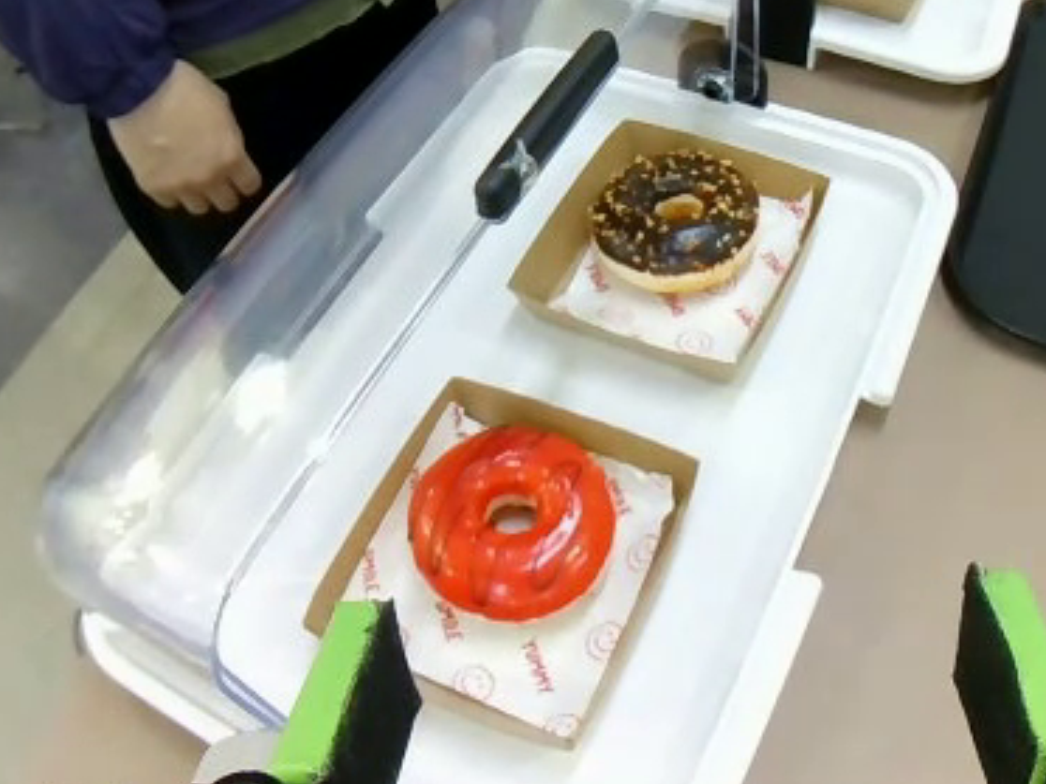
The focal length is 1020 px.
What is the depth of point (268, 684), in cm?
40.2
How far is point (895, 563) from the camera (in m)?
0.449
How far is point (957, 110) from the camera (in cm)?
63.4
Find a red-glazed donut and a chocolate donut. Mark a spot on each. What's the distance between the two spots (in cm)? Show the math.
Red-glazed donut: pixel (501, 574), depth: about 41.8 cm
Chocolate donut: pixel (676, 217), depth: about 55.2 cm
Difference across the image: about 18.0 cm
Depth difference = 55.2 - 41.8 = 13.4 cm
Straight-line distance = sqrt(difference across the image^2 + depth difference^2) = sqrt(18.0^2 + 13.4^2) = 22.4 cm
